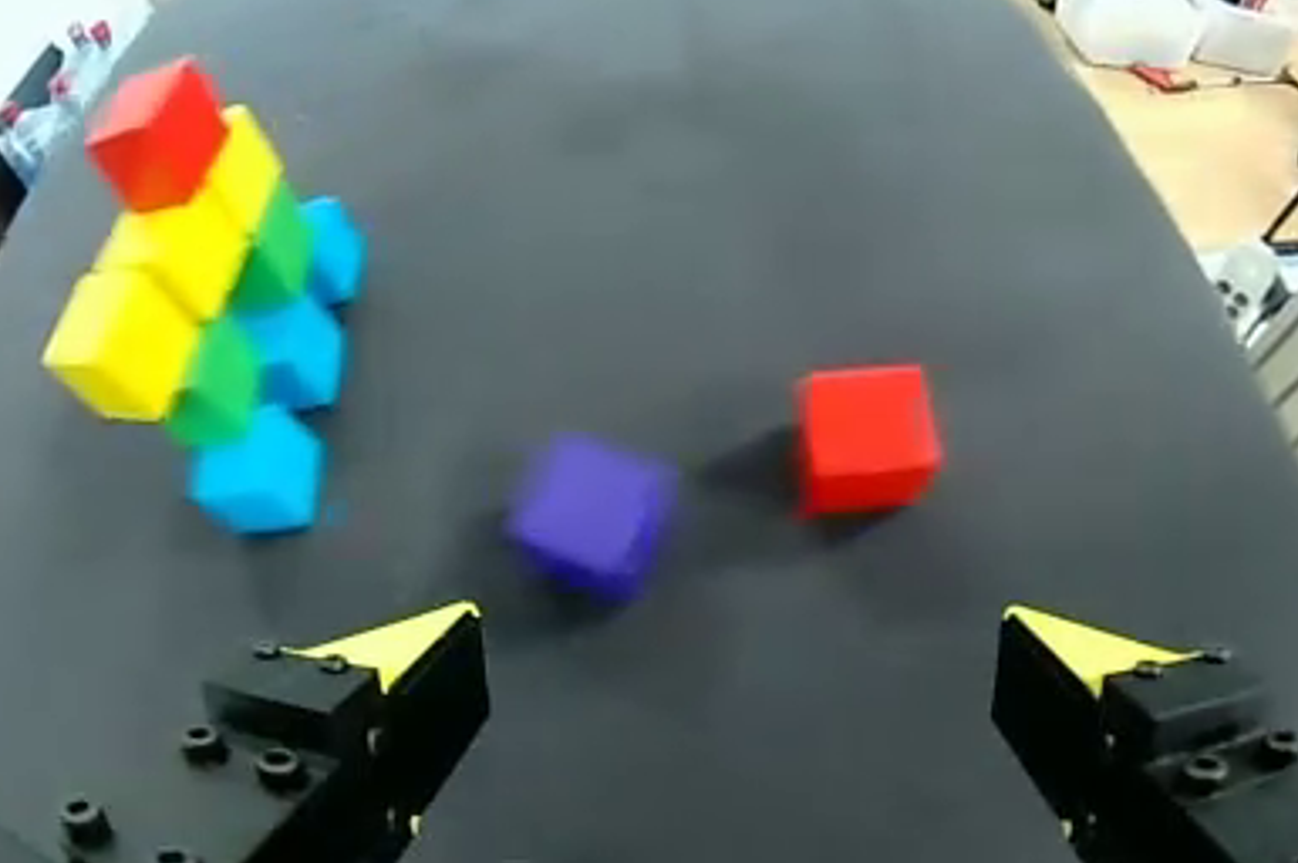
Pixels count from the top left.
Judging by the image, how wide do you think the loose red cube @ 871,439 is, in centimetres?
3.6 cm
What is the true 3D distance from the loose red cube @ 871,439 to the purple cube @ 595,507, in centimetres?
7.0 cm
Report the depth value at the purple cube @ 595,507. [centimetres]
16.6 cm
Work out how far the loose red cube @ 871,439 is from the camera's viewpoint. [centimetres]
17.5 cm
